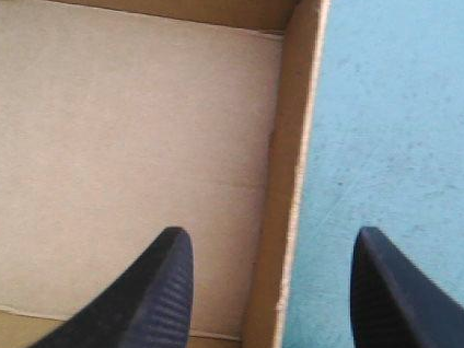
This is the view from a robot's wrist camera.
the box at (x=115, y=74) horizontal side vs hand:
left
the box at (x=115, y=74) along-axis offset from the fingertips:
18.8 cm
